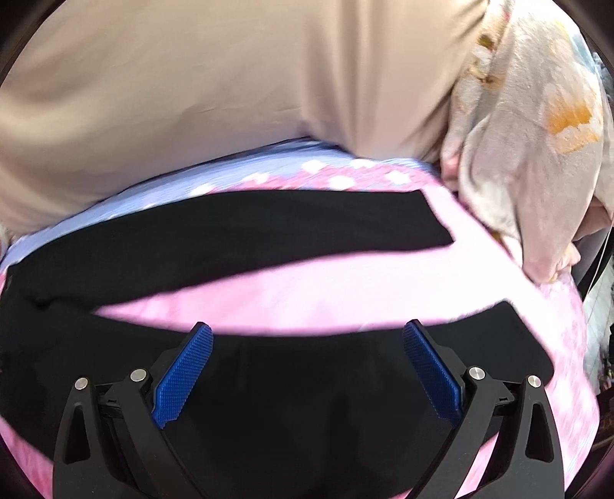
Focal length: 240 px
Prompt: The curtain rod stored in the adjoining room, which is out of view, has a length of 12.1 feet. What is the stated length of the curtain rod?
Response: 12.1 feet

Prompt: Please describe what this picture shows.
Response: A dark garment lies spread out on a pink patterned surface, with a beige cushioned form behind it, a patterned cloth at the upper right, and two black gripper fingers with blue pads in the foreground.

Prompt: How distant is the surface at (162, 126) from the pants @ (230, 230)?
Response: 8.1 inches.

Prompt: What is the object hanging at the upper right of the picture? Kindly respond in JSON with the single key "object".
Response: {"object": "light-coloured patterned cloth"}

